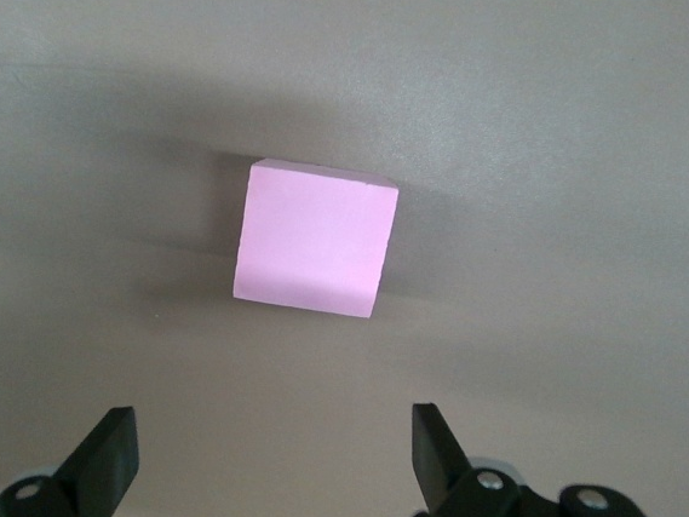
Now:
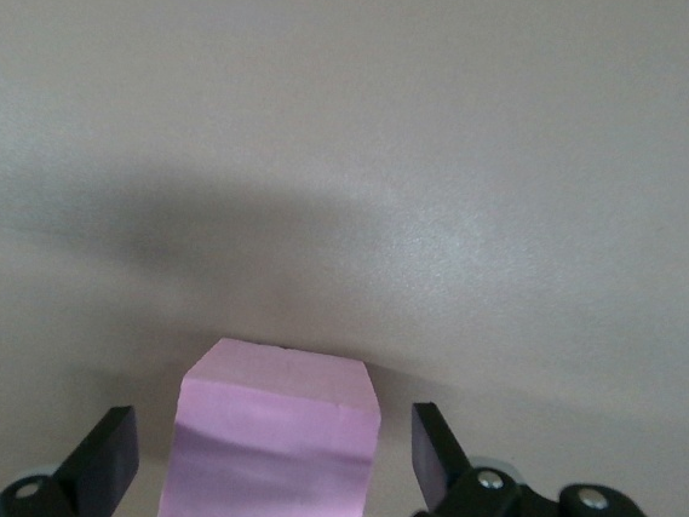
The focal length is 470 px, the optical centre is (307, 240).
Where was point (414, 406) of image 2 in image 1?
on the gripper
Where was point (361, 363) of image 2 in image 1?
[379, 175]
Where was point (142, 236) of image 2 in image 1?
[196, 74]
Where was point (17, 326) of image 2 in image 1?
[99, 153]
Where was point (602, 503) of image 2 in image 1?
on the gripper
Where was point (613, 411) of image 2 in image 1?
[576, 212]
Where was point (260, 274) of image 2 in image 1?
[296, 104]
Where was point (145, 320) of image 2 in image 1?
[203, 145]
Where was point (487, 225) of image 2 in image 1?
[485, 59]
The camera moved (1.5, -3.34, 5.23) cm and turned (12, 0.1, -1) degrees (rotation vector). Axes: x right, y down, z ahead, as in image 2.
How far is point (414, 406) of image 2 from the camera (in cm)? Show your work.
Match in image 1: it moves with the camera, so can't triangulate
Estimated depth ≈ 14.5 cm
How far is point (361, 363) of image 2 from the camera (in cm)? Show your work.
Match in image 1: (379, 175)
Lens distortion: small
Corrected for the turn = (379, 175) rotated by (-12, -0.1, 1) degrees = (378, 275)
Parallax in y = 275 - 363 = -88 px
Pixels from centre = 275 - 240 = 35 px
Depth = (focal length * move down - pixels from centre * move ahead) / parallax = (470 * (-3.34) - 35 * 5.23) / (-88) = (-1569.8 - 183.05) / (-88) = -1752.85 / (-88) = 19.9 cm
